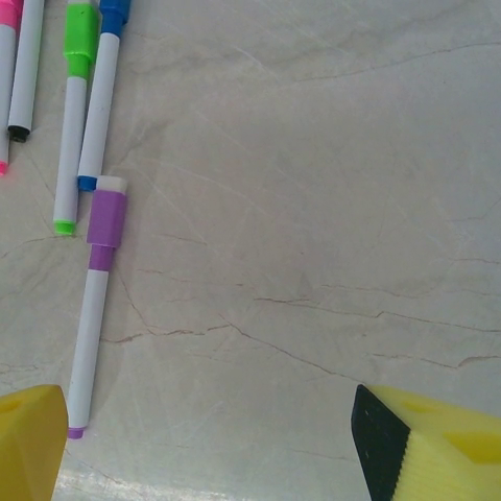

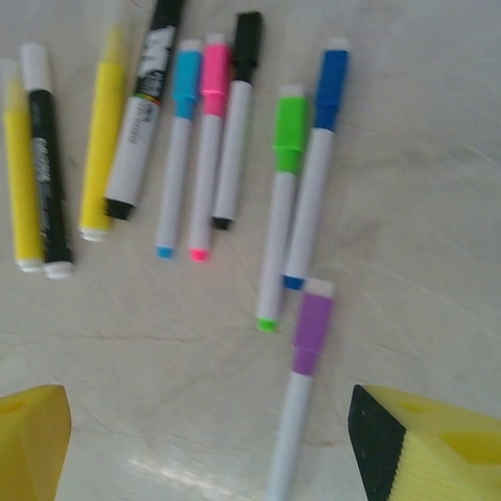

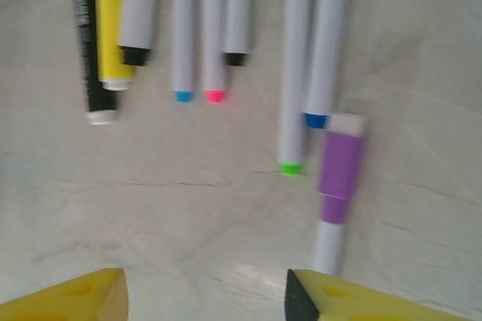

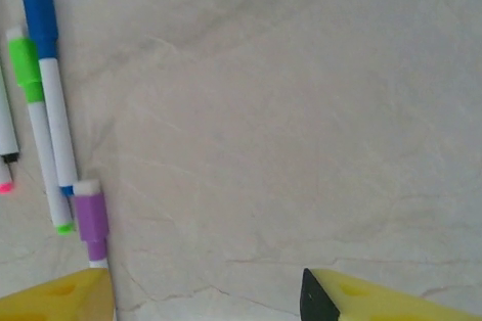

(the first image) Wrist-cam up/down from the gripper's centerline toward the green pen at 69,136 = up
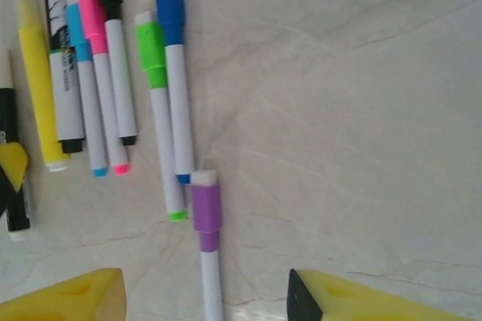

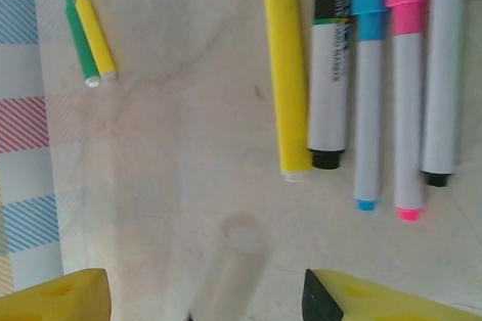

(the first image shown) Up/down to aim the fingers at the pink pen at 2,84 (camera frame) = up
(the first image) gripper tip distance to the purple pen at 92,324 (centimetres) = 9.9
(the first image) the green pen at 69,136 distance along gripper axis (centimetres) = 12.4
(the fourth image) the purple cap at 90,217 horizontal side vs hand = left
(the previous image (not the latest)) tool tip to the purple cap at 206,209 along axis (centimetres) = 10.0
